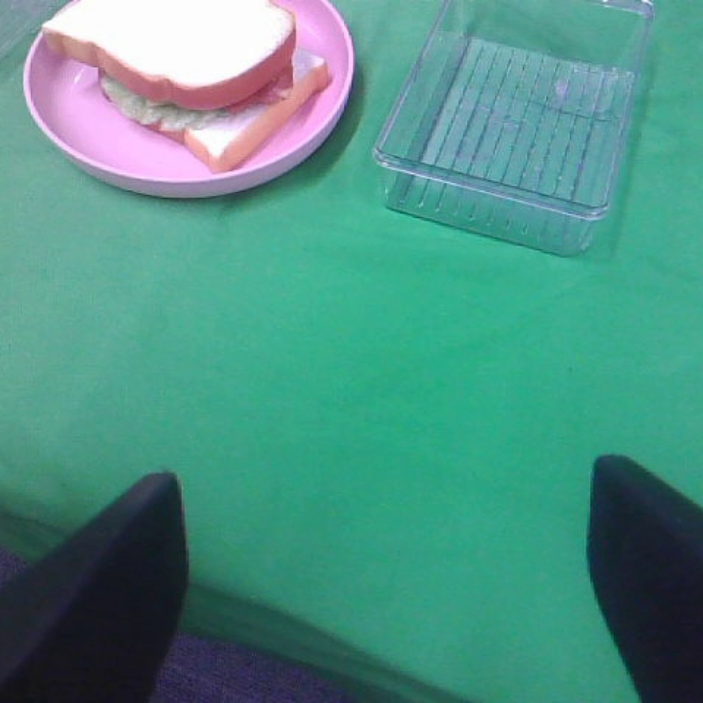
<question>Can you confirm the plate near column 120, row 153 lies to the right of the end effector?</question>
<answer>no</answer>
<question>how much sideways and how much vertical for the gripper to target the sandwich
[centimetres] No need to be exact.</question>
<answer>left 9 and up 6</answer>
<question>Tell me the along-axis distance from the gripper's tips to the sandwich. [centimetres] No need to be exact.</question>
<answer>36</answer>
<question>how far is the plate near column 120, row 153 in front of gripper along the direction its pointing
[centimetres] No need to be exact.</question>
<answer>37</answer>
